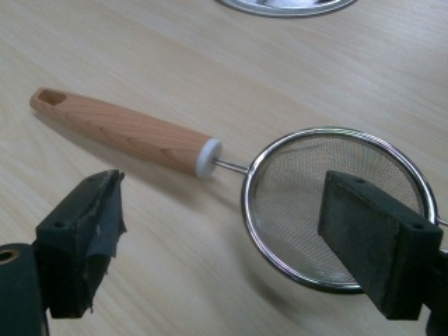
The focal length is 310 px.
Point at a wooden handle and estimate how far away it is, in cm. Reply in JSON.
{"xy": [142, 136], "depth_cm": 14.6}
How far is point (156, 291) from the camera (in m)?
0.129
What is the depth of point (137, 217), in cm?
14.9
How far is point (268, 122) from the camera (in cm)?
17.7
